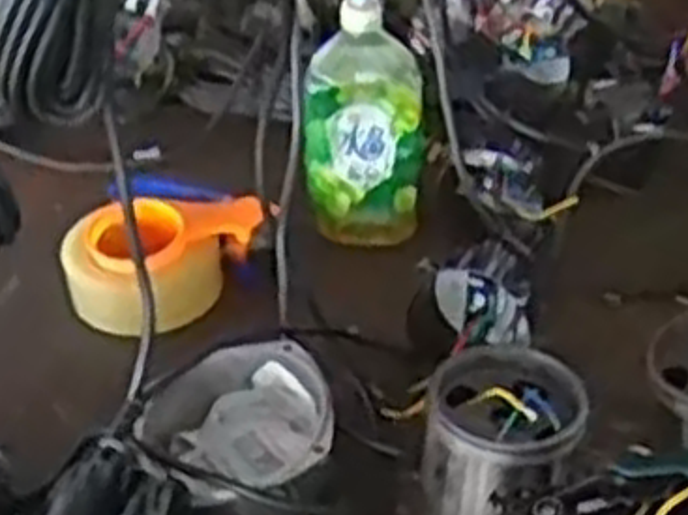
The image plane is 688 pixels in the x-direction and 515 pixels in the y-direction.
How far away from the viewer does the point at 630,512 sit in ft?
2.184

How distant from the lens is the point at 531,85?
1172 millimetres

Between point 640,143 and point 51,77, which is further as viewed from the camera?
point 640,143

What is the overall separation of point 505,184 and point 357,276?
148 mm

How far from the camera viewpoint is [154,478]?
0.847 m

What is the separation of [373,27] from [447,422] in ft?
1.284

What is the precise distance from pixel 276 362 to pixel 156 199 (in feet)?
0.658

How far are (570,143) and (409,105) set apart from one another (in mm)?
139

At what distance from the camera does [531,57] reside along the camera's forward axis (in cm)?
114.8

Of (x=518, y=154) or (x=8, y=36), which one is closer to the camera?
(x=8, y=36)

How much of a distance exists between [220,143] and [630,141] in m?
0.404

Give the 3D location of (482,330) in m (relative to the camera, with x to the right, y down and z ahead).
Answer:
(0.105, 0.055, 1.005)

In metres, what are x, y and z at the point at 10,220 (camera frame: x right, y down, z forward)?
(-0.162, -0.018, 0.669)

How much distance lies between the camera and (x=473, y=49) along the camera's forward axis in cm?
118.2

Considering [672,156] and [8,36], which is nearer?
[8,36]

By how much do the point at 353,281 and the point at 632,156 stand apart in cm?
24.7

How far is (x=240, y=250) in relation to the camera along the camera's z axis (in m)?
1.070

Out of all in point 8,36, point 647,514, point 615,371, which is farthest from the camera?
point 615,371

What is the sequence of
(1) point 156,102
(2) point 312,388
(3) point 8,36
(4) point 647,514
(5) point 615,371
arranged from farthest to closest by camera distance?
1. (1) point 156,102
2. (5) point 615,371
3. (2) point 312,388
4. (3) point 8,36
5. (4) point 647,514

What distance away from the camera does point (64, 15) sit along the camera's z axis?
71.3 cm

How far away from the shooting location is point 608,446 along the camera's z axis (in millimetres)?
959

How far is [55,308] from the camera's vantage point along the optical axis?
107.1cm

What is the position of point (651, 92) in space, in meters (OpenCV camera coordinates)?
(0.275, -0.148, 1.185)
